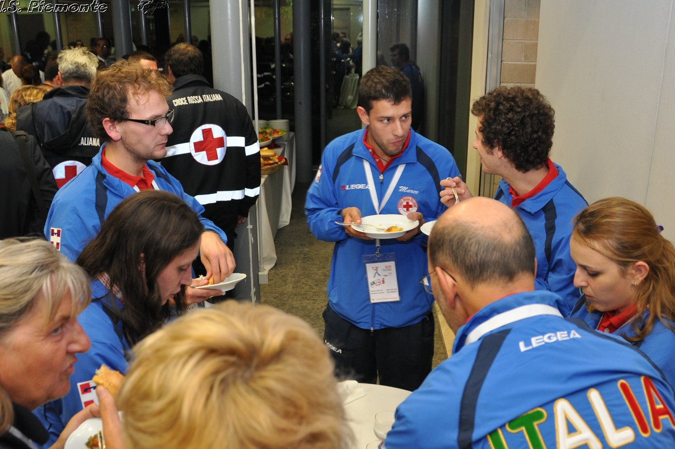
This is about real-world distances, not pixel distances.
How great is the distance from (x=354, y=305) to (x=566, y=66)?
1.82 meters

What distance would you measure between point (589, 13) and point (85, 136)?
292 cm

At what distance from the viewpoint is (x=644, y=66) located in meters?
2.26

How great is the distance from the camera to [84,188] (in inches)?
92.8

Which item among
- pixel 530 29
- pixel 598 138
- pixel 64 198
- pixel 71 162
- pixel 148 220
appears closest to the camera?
pixel 148 220

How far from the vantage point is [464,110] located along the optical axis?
697cm

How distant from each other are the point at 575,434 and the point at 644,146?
1.51 metres

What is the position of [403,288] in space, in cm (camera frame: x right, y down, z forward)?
(32, 31, 282)

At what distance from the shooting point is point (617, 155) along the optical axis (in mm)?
2504

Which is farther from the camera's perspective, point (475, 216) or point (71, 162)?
point (71, 162)

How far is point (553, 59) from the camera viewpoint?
362 centimetres

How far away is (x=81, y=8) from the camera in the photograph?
9493 mm

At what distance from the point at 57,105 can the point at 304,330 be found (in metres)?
3.32

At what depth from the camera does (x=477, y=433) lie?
111cm

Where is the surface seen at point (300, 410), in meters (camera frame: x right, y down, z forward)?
(-0.05, 0.27, 0.85)

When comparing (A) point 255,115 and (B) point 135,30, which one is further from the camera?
(B) point 135,30

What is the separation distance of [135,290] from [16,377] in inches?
20.6

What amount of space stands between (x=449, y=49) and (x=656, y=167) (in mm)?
5764

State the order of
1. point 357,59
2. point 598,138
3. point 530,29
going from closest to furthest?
point 598,138 → point 530,29 → point 357,59

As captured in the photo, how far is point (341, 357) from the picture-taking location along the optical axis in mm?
2950

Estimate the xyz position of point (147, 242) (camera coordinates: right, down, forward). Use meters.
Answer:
(-0.56, 0.05, 1.77)

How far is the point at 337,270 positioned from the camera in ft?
9.65
